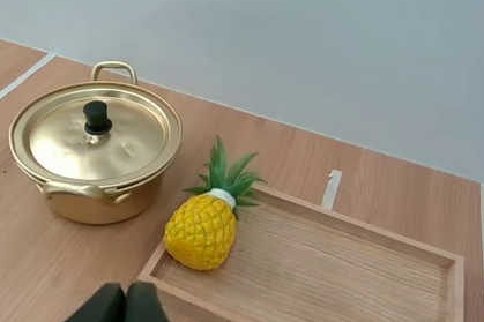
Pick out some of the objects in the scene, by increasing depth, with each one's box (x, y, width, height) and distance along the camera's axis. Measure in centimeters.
1. yellow toy pineapple: [165, 136, 97, 135], 37.2 cm
2. gold pot: [9, 61, 172, 163], 42.3 cm

